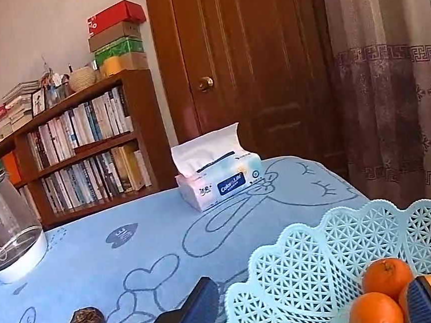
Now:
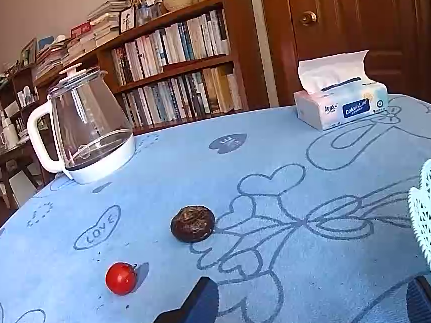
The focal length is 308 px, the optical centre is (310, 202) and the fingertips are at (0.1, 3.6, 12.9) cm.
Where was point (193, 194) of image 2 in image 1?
[87, 294]
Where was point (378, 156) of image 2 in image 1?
[245, 234]
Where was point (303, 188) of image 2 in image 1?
[175, 279]
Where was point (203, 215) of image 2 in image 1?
[92, 316]
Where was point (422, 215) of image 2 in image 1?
[248, 306]
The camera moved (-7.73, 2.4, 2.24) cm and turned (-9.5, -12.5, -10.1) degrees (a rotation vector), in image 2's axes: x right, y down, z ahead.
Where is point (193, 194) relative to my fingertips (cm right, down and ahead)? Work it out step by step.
Match in image 1: (87, 294)
Lens distortion: too large to triangulate
Estimated depth ≈ 34.3 cm
Right of the camera ≈ -13.7 cm
Down from the camera ≈ -0.9 cm
From the fingertips = (right, down, depth) - fingertips = (-13.7, -0.9, 34.3) - (0.1, 3.6, 12.9) = (-13.8, -4.5, 21.4) cm
Between the fingers? no
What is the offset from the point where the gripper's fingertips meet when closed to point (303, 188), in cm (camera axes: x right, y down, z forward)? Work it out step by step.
Match in image 1: (175, 279)
Lens distortion: too large to triangulate
Estimated depth ≈ 31.9 cm
Right of the camera = (x - centre x) × depth / focal length = (303 - 310) × 31.9 / 308 = -0.7 cm
Down from the camera = (y - centre y) × depth / focal length = (188 - 202) × 31.9 / 308 = -1.4 cm
From the fingertips = (right, down, depth) - fingertips = (-0.7, -1.4, 31.9) - (0.1, 3.6, 12.9) = (-0.8, -5.0, 19.0) cm
Between the fingers? no
